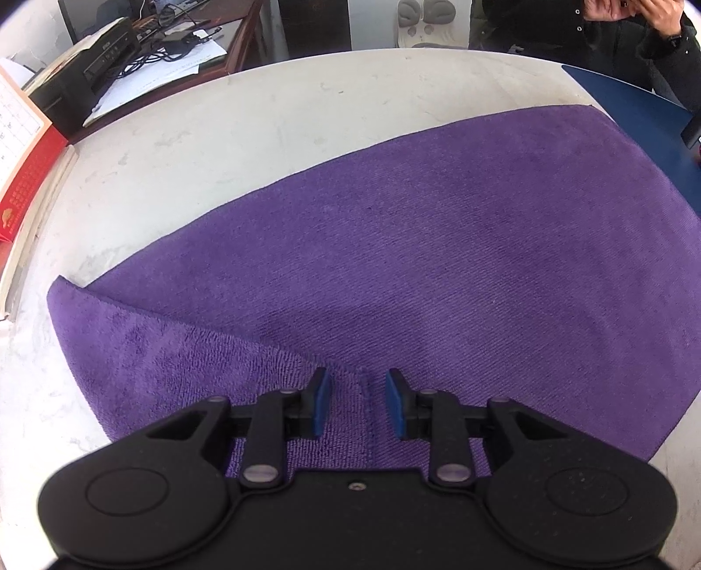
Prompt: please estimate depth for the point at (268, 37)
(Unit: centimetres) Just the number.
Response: 113

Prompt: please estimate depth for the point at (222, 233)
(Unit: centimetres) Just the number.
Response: 22

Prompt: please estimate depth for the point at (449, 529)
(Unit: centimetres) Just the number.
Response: 5

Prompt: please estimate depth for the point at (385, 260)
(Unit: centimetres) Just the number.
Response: 20

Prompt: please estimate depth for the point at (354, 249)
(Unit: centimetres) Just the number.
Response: 20

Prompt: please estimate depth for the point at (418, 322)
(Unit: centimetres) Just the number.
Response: 18

